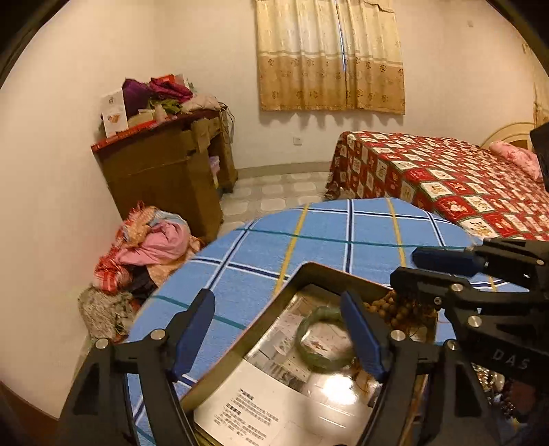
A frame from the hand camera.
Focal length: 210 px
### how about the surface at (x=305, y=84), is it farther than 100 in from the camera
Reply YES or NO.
NO

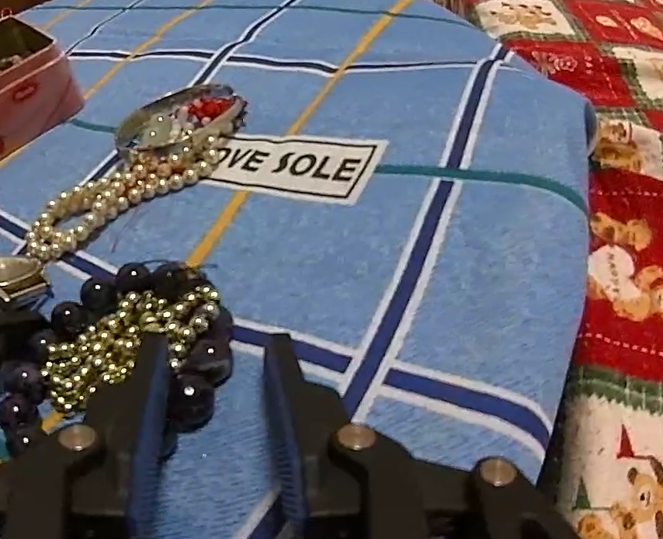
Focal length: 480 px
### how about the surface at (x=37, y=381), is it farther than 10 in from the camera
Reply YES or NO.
NO

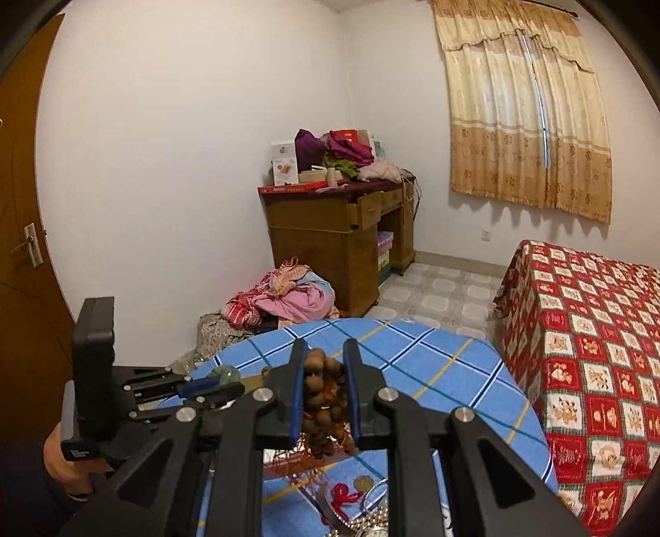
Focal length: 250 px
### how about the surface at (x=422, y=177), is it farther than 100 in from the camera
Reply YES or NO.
NO

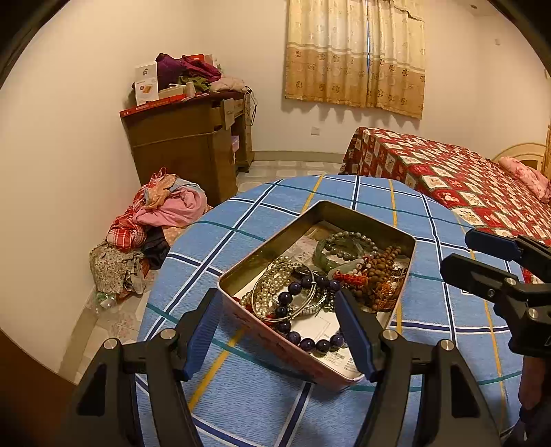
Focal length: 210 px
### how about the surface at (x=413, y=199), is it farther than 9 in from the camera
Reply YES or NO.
YES

